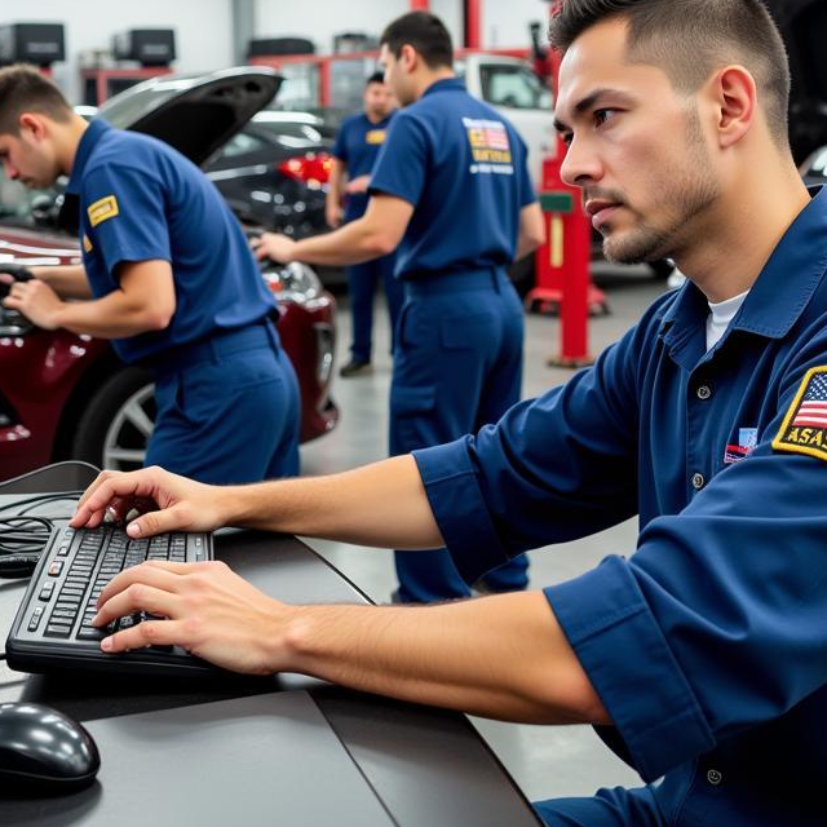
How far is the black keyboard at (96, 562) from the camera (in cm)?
131.2
